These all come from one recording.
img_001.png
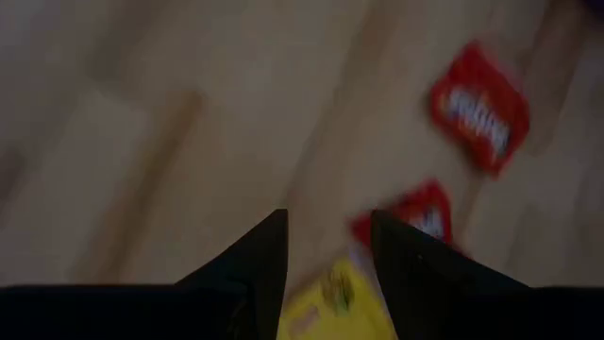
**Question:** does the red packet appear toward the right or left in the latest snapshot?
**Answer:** right

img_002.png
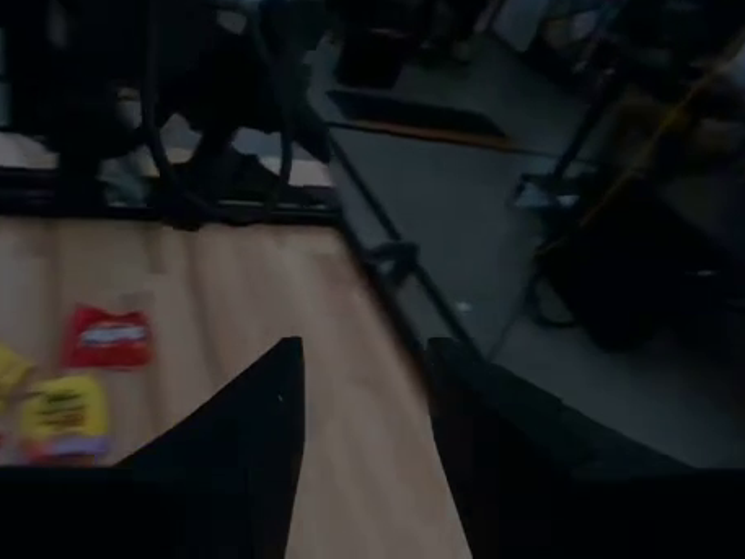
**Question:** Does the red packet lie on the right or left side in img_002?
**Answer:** left

